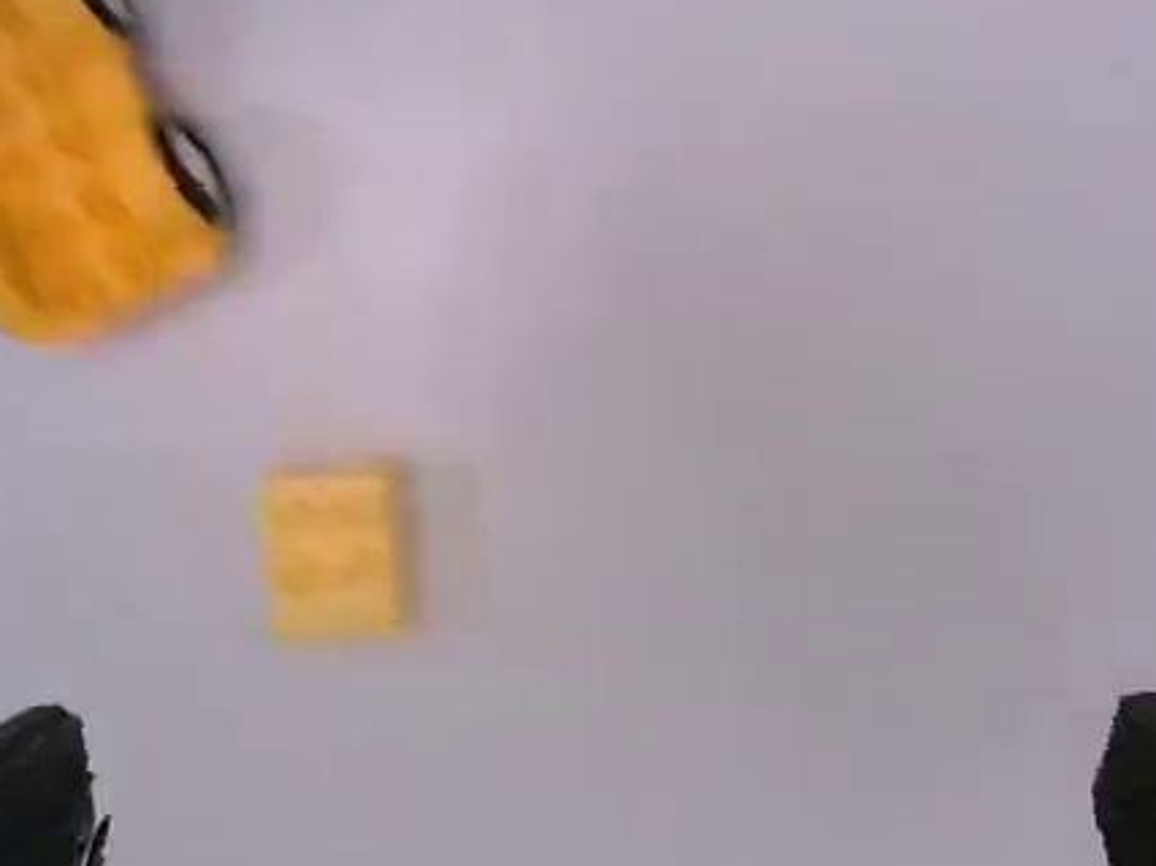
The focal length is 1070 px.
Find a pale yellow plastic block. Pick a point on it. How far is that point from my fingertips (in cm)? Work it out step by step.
Where the fingertips would meet: pixel (601, 761), depth ≈ 9.5 cm
Pale yellow plastic block: pixel (334, 520), depth ≈ 25.8 cm
Forward = object depth - fingertip depth = 25.8 - 9.5 = 16.3 cm
Right of the fingertips ≈ -6.4 cm
Down from the fingertips ≈ 0.1 cm
Straight-line distance = √(forward² + right² + down²) = √(16.3² + (-6.4)² + 0.1²) = 17.5 cm
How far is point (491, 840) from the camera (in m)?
0.290
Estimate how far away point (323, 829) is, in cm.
29.0
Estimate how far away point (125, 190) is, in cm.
23.5
